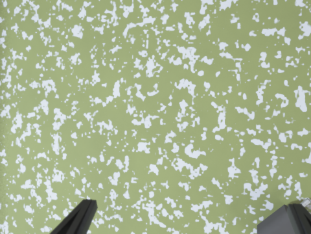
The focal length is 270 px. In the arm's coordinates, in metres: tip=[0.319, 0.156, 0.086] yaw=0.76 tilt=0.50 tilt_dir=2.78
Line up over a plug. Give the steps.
Plug: pixel (281, 222)
Where the gripper would land: (229, 150)
Gap right in the image ≈ 0.044 m
Gap up in the image ≈ -0.049 m
Image right, in the arm's axes = (cos(yaw), sin(yaw)) = (cos(0.76), sin(0.76)) = (0.725, 0.689)
Image up, in the arm's axes = (-sin(yaw), cos(yaw)) = (-0.689, 0.725)
Move = gap right × image right + gap up × image up = 0.044 × (0.725, 0.689) + (-0.049) × (-0.689, 0.725) = (0.066, -0.005) m
Goal = tip + move = (0.319, 0.156) + (0.066, -0.005) = (0.385, 0.151) m
Length of the move = √(0.066² + (-0.005)²) = 0.066 m
Lined up before moving (within 0.02 m)? 0.066 ≥ 0.02, so no
